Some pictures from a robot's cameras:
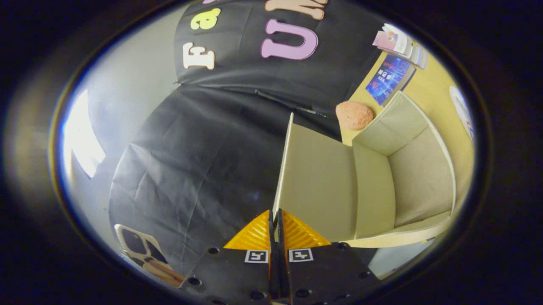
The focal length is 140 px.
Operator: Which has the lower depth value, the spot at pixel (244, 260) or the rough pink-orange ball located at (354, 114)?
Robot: The spot at pixel (244, 260).
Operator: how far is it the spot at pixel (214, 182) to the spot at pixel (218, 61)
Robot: Around 88.2 centimetres.
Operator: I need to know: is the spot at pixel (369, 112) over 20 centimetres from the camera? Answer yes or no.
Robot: Yes.
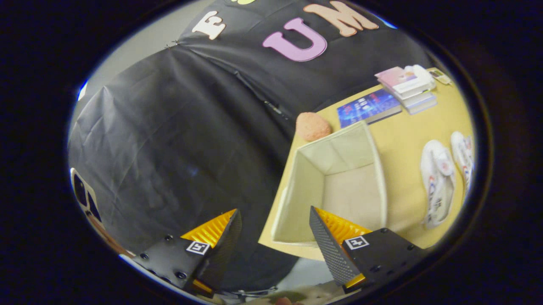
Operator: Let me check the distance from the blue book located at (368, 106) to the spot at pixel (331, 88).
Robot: Around 39.8 centimetres.
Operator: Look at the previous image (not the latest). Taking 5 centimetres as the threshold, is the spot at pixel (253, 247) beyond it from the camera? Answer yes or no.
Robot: Yes.
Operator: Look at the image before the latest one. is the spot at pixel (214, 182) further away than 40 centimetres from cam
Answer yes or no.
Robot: Yes.
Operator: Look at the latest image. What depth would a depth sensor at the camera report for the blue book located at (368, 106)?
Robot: Around 43.2 centimetres.
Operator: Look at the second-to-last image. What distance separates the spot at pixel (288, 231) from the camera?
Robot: Around 9.9 centimetres.
